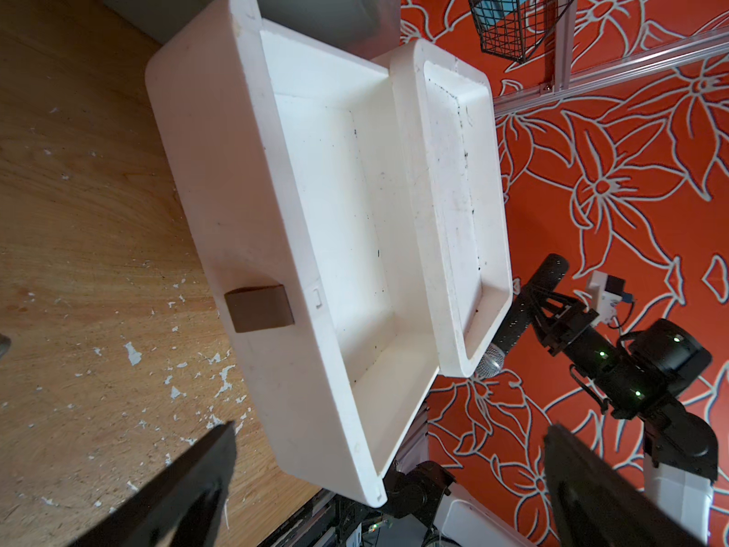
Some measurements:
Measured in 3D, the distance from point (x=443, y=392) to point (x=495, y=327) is 55.2 cm.
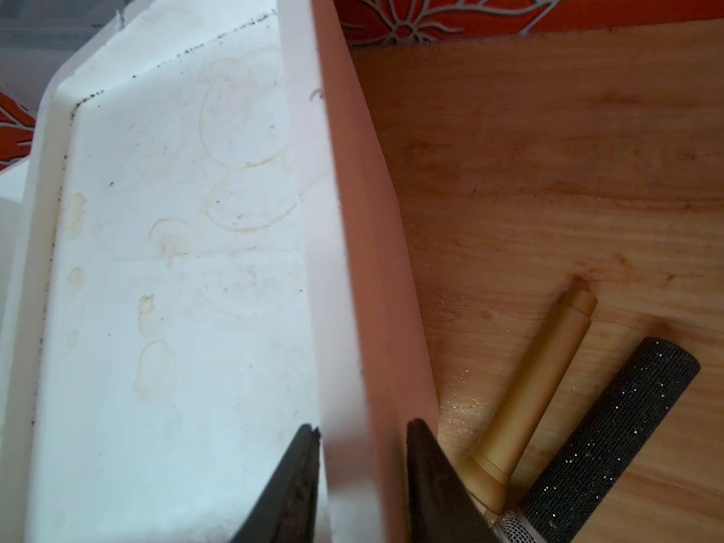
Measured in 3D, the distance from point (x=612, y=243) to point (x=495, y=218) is 11.4 cm.
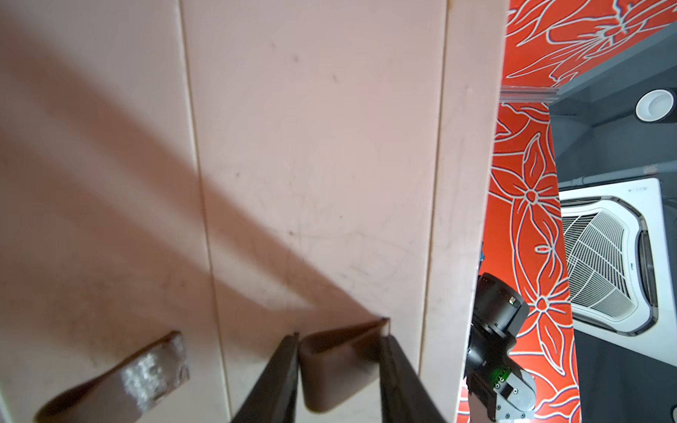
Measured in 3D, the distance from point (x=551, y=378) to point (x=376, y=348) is 88.3 cm.
